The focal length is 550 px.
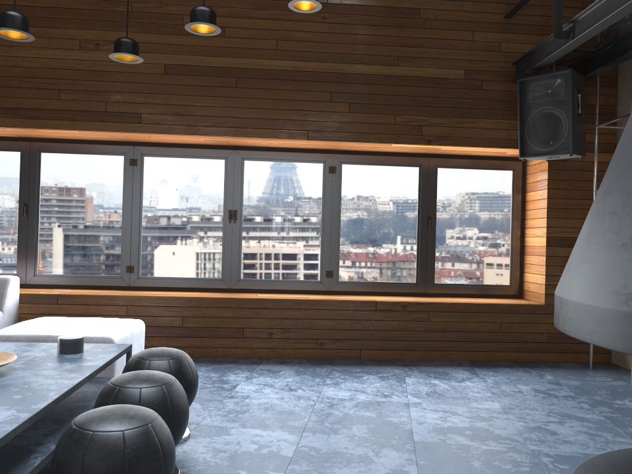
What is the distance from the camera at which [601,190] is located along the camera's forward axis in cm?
137

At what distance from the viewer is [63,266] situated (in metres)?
5.21

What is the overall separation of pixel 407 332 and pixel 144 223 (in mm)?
2685

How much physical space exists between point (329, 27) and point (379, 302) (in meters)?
2.52

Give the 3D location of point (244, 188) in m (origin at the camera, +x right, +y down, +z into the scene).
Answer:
(-0.70, -0.46, 5.34)

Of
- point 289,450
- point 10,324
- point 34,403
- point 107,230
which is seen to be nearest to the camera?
point 34,403

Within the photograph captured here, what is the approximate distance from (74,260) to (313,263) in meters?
2.28

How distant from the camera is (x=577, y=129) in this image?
4.48 metres

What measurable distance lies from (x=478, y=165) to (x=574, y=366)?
6.82 feet

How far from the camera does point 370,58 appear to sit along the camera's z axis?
495cm

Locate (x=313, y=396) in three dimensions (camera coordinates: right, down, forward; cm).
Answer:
(-1, 109, 371)

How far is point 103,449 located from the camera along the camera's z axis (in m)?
1.70

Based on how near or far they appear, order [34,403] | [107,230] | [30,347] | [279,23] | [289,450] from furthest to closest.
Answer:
[107,230] → [279,23] → [30,347] → [289,450] → [34,403]

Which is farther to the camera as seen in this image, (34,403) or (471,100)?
(471,100)

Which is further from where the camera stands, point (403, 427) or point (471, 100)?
point (471, 100)

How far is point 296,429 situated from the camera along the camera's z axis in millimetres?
3061

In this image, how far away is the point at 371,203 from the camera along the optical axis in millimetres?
5424

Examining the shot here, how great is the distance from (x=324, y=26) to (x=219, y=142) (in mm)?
1436

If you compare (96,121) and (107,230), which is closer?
(96,121)

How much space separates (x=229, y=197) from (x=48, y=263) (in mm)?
1820

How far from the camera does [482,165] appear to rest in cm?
549

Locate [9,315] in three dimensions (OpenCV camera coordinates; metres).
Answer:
(-2.53, 0.66, 4.52)

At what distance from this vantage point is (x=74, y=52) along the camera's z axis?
477 centimetres
